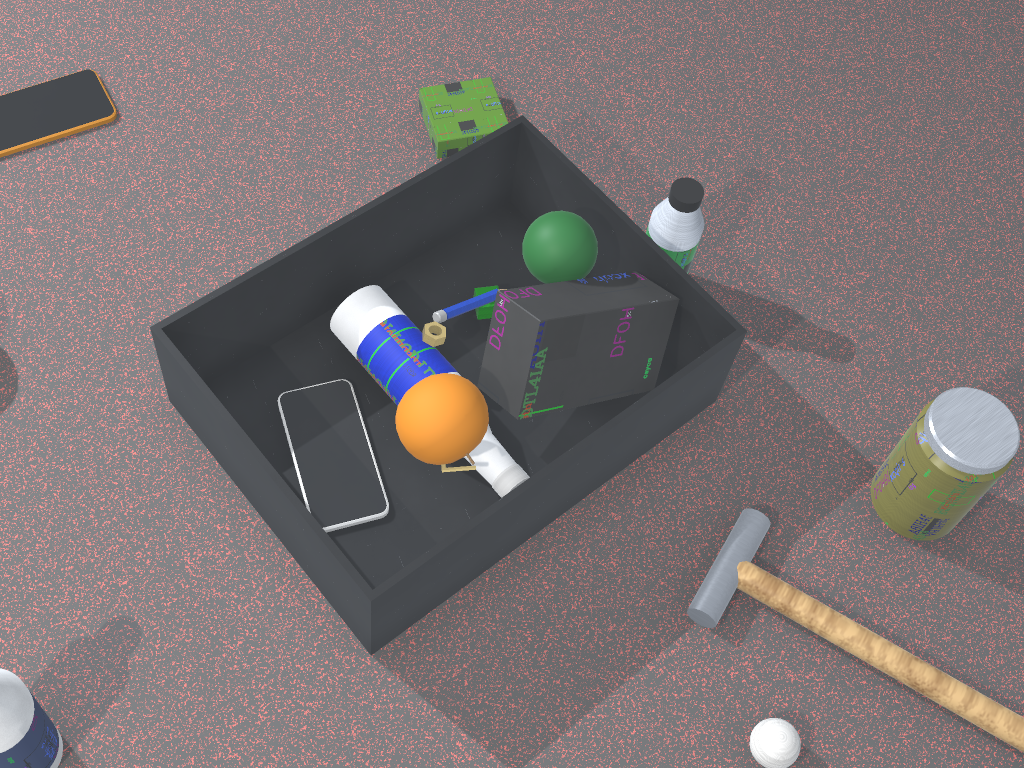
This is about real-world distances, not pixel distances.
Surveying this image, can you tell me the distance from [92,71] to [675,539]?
765 mm

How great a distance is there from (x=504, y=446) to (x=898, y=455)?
13.47 inches

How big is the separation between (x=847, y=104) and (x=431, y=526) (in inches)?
27.07

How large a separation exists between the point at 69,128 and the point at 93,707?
594 mm

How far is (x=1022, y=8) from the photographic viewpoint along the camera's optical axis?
60.39 inches

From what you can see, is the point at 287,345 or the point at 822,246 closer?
the point at 287,345

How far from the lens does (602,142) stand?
53.76 inches

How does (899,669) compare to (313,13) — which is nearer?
(899,669)

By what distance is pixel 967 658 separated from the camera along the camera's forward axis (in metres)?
1.105

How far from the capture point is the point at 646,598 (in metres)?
1.106

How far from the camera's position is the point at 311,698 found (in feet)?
3.397

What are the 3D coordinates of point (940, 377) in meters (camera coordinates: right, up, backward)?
(0.413, 0.006, -1.251)

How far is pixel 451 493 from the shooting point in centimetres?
113.6

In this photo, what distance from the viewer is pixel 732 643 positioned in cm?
109.2

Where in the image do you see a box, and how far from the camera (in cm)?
(460, 114), 133.1 cm

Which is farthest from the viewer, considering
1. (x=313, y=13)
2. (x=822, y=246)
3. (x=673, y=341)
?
(x=313, y=13)

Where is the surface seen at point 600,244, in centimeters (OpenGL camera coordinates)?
(8.3, 13.1, -121.5)

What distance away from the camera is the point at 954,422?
105.6 cm
